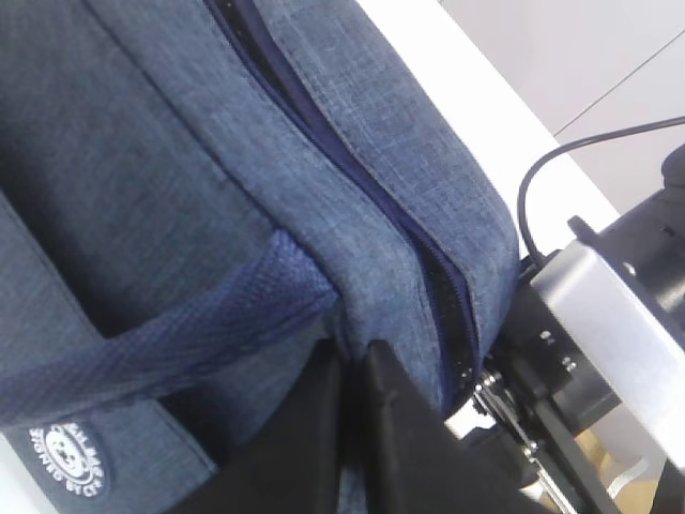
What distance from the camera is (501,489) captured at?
6.6cm

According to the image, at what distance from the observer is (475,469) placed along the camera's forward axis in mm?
71

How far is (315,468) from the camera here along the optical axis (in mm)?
70

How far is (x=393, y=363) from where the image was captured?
10.4 cm

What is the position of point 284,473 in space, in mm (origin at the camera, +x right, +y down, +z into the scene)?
(-8, 31, 69)

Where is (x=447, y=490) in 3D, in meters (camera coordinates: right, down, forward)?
(0.013, 0.031, 0.065)

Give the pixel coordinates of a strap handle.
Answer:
(181, 332)

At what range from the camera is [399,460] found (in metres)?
0.072

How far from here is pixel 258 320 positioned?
9.7 cm

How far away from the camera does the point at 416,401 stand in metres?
0.090

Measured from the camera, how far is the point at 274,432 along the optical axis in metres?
0.080

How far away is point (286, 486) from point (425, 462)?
19 millimetres

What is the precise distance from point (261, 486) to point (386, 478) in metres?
0.016

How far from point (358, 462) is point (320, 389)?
0.021 meters
